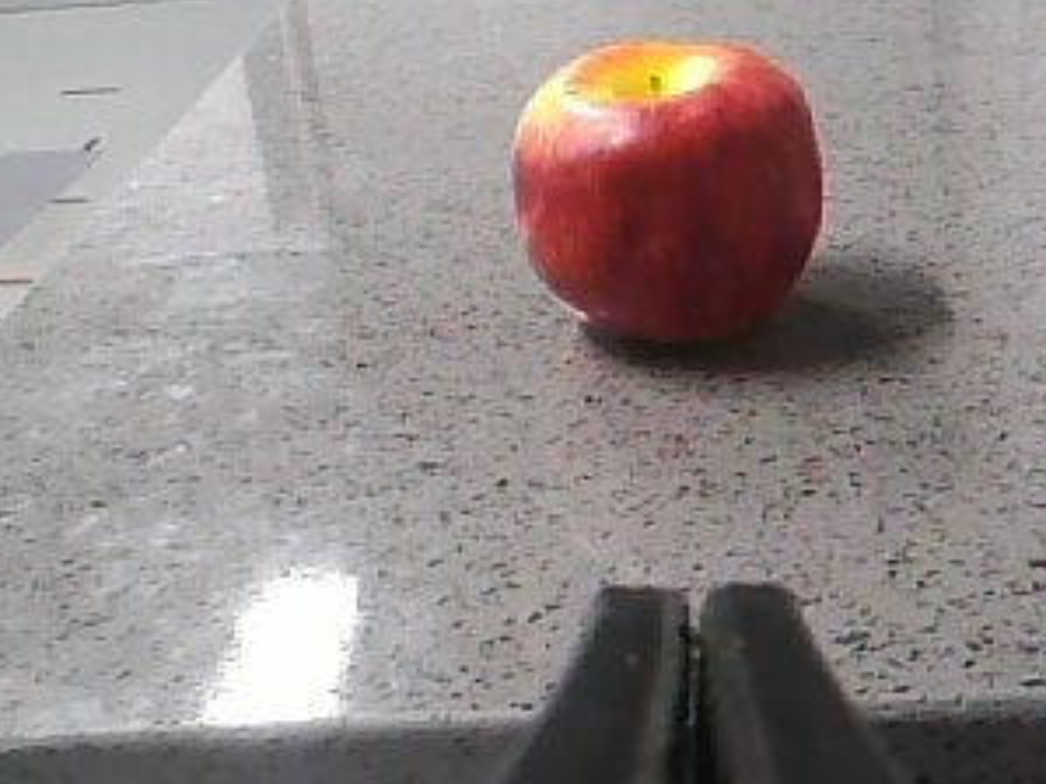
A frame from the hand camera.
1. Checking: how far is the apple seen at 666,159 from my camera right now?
37.2 centimeters.
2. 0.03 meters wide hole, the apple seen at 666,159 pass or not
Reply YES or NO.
NO.
